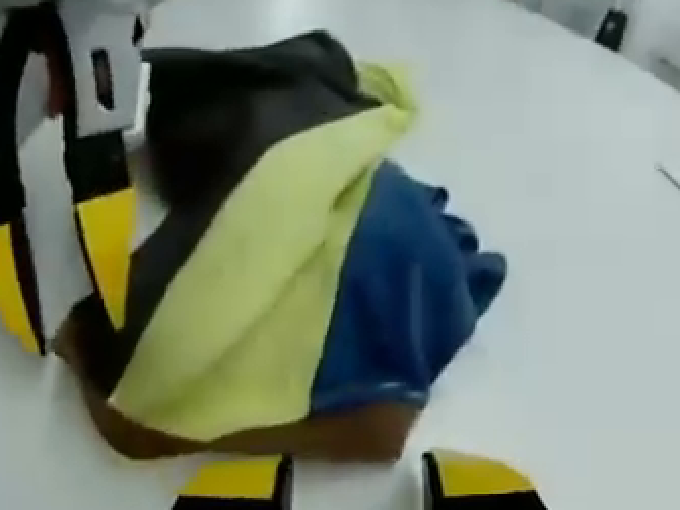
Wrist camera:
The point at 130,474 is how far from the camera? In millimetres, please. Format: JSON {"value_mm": 111}
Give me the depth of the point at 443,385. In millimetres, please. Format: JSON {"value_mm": 149}
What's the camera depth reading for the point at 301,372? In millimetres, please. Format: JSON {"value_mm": 137}
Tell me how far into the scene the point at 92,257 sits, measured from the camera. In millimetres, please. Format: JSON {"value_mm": 126}
